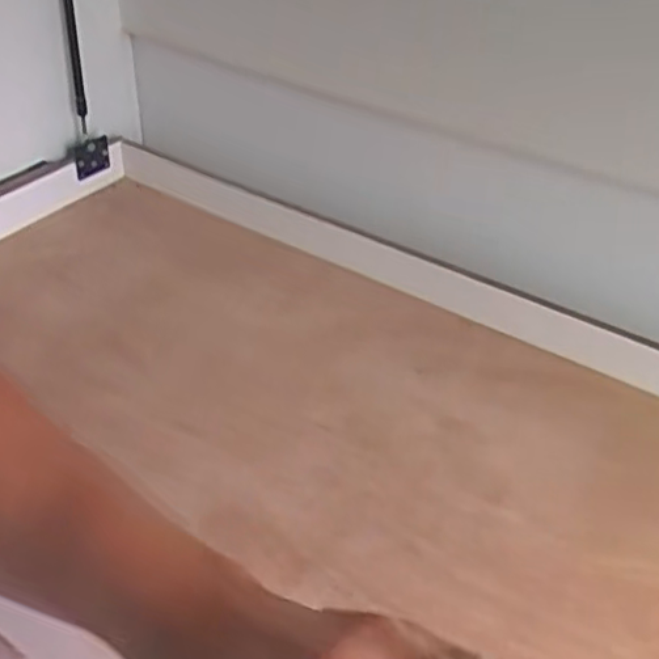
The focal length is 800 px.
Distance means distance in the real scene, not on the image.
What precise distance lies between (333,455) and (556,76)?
561 millimetres

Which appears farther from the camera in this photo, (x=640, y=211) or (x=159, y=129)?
(x=159, y=129)

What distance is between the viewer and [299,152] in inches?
58.11

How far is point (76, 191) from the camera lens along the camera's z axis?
149.7 cm

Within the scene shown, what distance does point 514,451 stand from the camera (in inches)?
41.87

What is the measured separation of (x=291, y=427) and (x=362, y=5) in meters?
0.570

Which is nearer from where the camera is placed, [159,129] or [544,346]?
[544,346]

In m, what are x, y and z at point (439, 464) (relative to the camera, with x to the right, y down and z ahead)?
(0.145, 0.177, 1.059)

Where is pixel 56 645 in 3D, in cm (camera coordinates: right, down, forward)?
(-28.4, 32.8, 85.8)

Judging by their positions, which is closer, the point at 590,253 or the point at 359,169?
the point at 590,253

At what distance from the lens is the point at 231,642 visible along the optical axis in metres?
0.288

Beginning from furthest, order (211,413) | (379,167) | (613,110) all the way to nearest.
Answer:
(379,167) > (211,413) > (613,110)

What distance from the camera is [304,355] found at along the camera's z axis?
1211mm

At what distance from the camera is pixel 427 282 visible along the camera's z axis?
4.293ft

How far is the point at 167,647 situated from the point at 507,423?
0.834 metres

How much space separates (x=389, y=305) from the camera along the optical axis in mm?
1315

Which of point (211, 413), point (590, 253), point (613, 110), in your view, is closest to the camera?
point (613, 110)

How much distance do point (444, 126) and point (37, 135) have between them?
70.5cm

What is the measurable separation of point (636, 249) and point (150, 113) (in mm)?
940

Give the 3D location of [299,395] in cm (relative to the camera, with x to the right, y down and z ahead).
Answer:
(-4.3, 9.3, 114.4)

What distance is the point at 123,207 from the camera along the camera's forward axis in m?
1.503

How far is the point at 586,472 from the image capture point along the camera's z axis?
1017 mm

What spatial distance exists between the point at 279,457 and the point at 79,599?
0.721 metres
